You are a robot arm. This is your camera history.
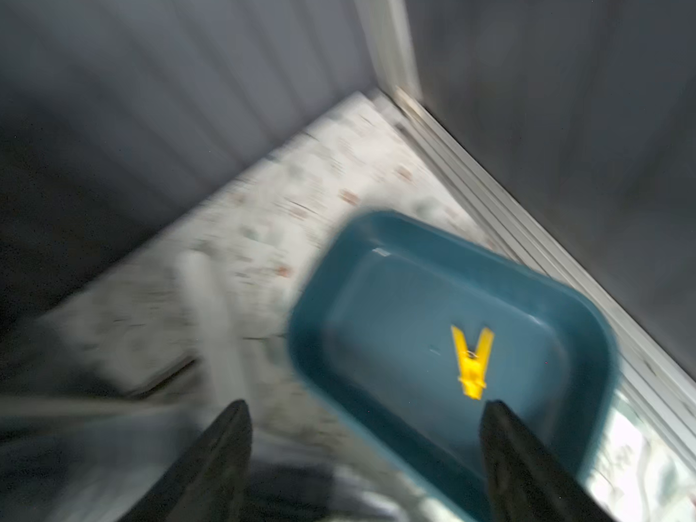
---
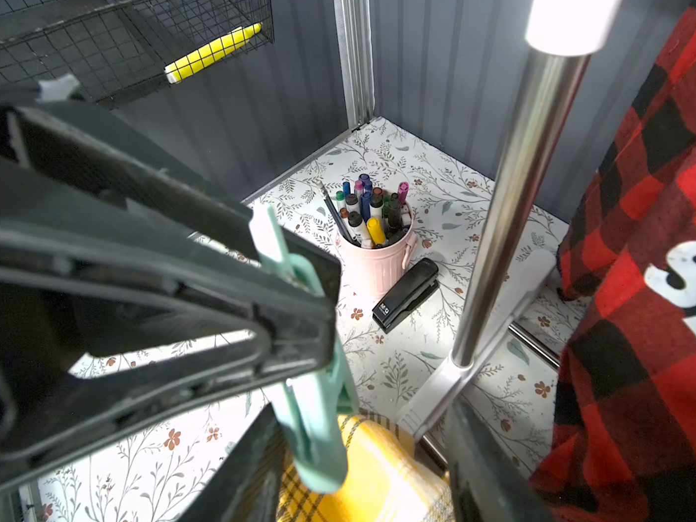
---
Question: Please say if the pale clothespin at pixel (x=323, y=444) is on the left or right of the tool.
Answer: Left

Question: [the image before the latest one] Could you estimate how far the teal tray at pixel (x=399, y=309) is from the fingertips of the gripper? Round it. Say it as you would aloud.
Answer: Twenty-four centimetres

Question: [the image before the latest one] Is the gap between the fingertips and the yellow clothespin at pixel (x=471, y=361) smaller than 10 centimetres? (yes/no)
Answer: No

